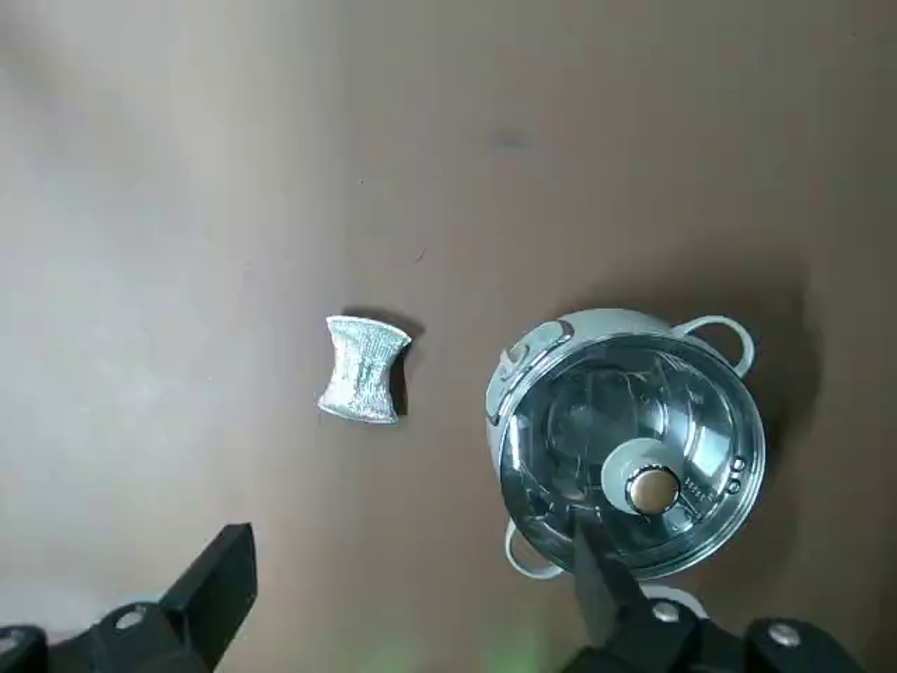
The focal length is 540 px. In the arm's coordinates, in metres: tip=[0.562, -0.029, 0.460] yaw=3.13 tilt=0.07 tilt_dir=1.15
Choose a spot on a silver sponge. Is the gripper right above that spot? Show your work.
Silver sponge: pixel (362, 366)
Where the gripper would land: (455, 315)
Gap right in the picture ≈ -0.100 m
Gap up in the picture ≈ -0.053 m
Picture right, in the arm's axes = (cos(yaw), sin(yaw)) = (cos(3.13), sin(3.13)) = (-1.000, 0.012)
Picture up, in the arm's axes = (-sin(yaw), cos(yaw)) = (-0.012, -1.000)
Move = gap right × picture right + gap up × picture up = -0.100 × (-1.000, 0.012) + (-0.053) × (-0.012, -1.000) = (0.101, 0.052) m
Target = tip + move = (0.562, -0.029) + (0.101, 0.052) = (0.663, 0.023) m
Length of the move = √(0.101² + 0.052²) = 0.114 m
Lined up (within 0.02 m)? 0.114 ≥ 0.02, so no
